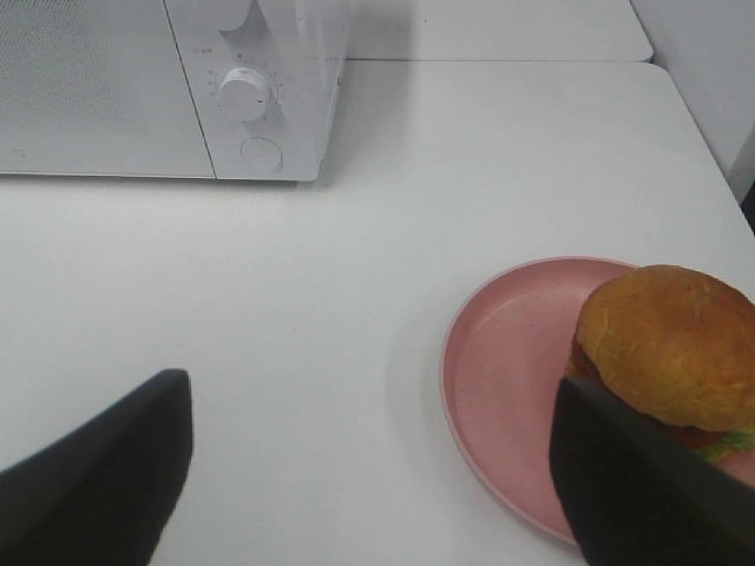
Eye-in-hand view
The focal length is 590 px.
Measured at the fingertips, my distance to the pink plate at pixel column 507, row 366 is 11.4 inches.
